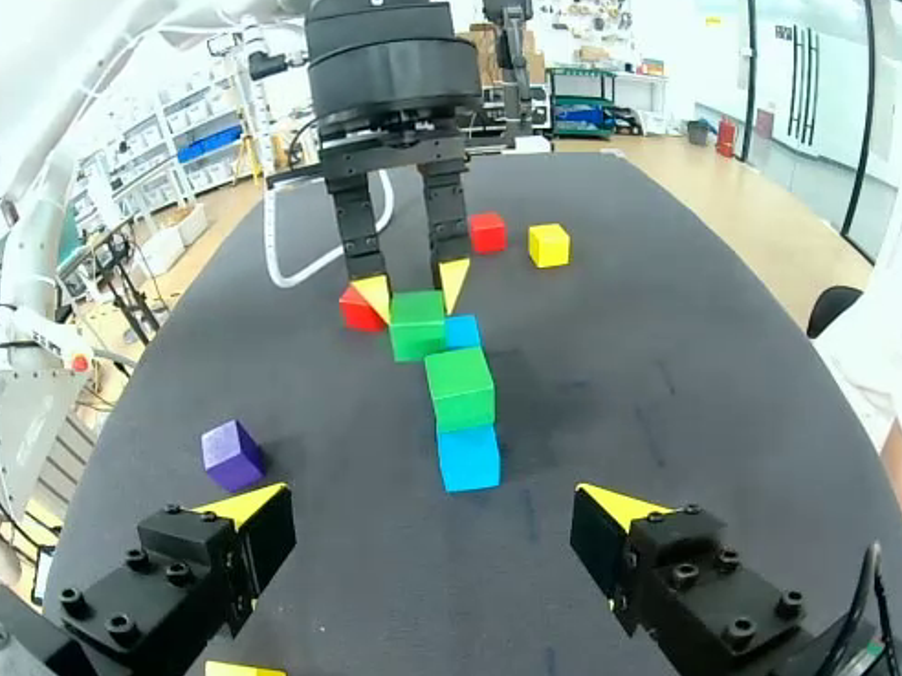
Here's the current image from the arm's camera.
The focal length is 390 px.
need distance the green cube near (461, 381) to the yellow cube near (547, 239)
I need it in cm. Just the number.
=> 20.8
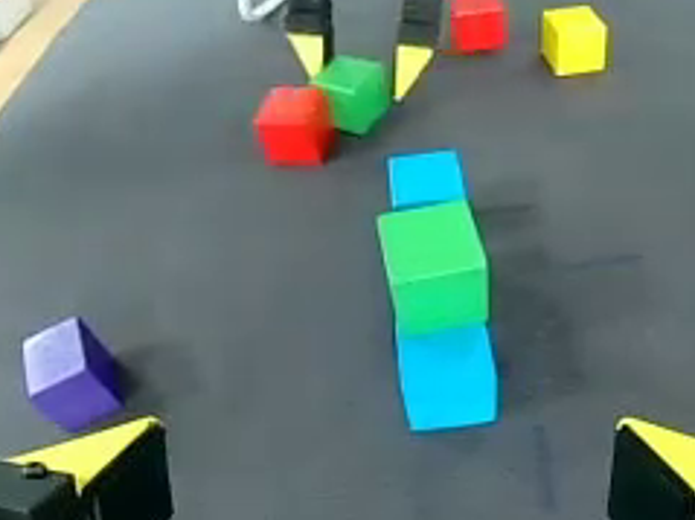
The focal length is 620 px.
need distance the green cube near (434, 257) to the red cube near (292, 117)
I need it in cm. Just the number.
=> 14.9
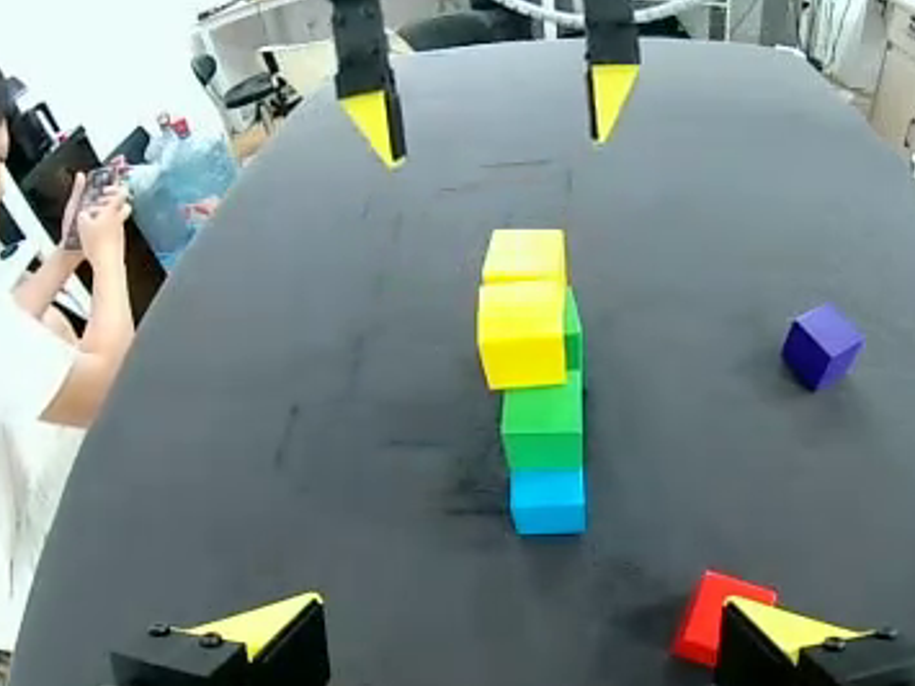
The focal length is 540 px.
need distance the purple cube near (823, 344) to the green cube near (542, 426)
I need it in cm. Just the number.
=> 15.9
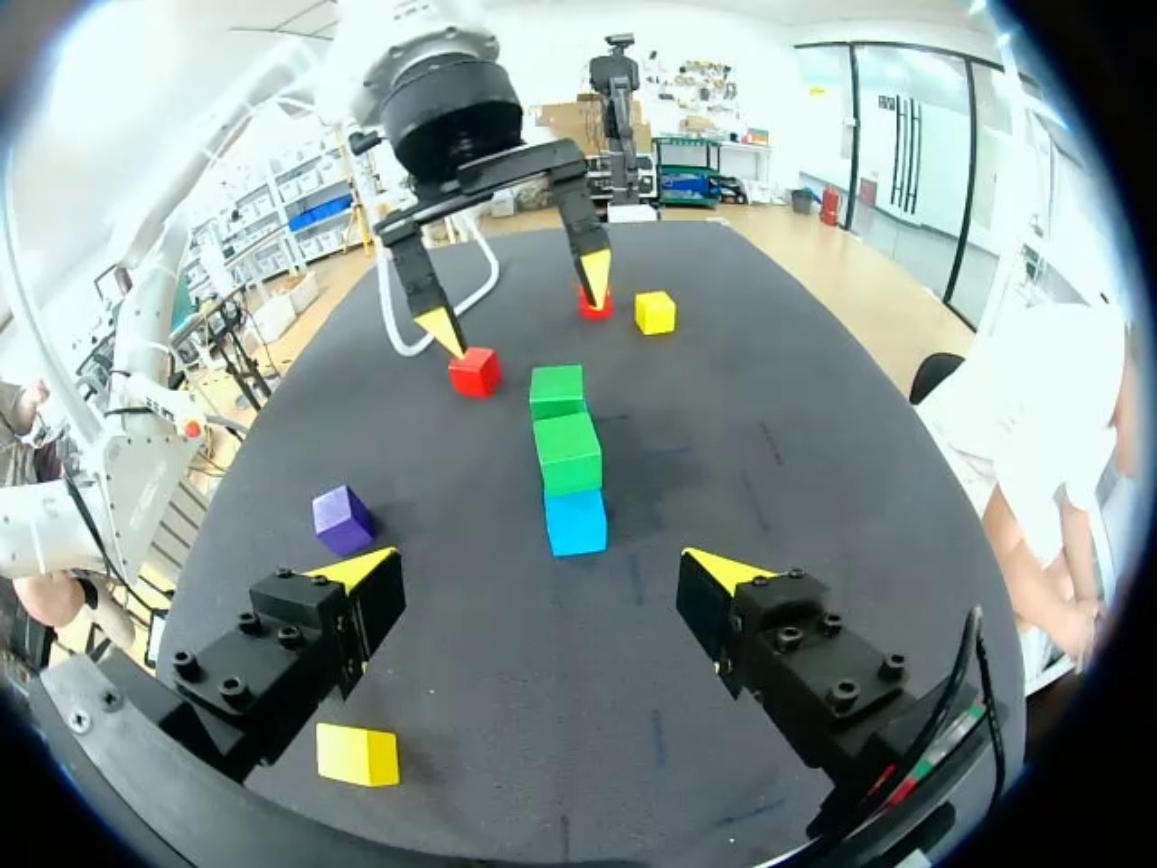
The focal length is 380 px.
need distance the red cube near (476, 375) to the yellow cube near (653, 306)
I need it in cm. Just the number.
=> 17.2
